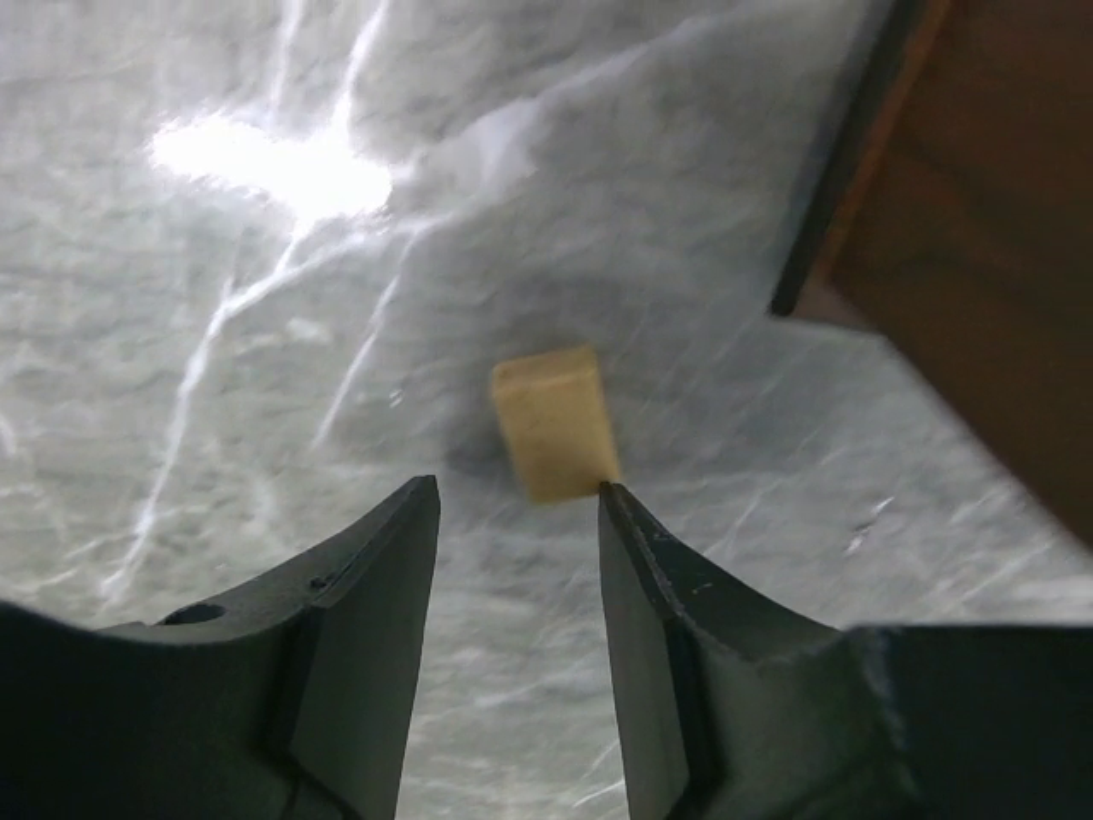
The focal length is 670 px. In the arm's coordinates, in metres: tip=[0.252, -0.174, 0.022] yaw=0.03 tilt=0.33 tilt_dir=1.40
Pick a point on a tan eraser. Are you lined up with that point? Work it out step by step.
Tan eraser: pixel (549, 397)
Where the gripper would land: (517, 492)
Offset right in the image ≈ 0.007 m
Offset up in the image ≈ 0.025 m
Image right, in the arm's axes = (cos(yaw), sin(yaw)) = (cos(0.03), sin(0.03)) = (1.000, 0.030)
Image up, in the arm's axes = (-sin(yaw), cos(yaw)) = (-0.030, 1.000)
Move = offset right * image right + offset up * image up = 0.007 * (1.000, 0.030) + 0.025 * (-0.030, 1.000) = (0.006, 0.025) m
Target = tip + move = (0.252, -0.174) + (0.006, 0.025) = (0.258, -0.149) m
Length of the move = sqrt(0.006^2 + 0.025^2) = 0.026 m
Lined up (within 0.02 m)? 0.026 >= 0.02, so no
